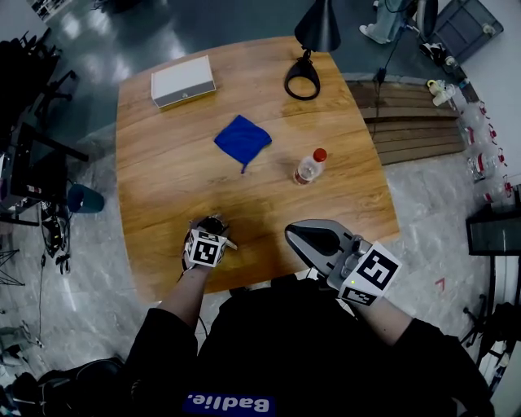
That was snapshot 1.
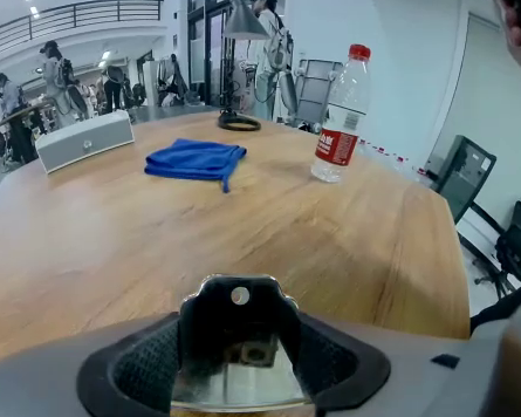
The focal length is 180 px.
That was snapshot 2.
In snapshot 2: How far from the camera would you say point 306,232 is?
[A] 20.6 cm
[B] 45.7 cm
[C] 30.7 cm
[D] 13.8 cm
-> A
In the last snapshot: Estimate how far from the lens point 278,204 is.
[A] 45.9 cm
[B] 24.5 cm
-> B
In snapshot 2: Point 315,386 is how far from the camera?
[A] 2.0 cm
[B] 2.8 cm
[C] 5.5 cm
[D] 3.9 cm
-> C
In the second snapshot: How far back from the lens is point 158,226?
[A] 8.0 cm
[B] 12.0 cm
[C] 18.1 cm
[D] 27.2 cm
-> C
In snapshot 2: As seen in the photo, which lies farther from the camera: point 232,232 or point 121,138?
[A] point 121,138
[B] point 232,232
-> A
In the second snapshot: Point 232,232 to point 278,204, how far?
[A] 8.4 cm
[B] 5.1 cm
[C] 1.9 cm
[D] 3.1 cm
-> A
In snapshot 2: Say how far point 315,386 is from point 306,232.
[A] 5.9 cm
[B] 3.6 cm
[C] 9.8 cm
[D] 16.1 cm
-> D
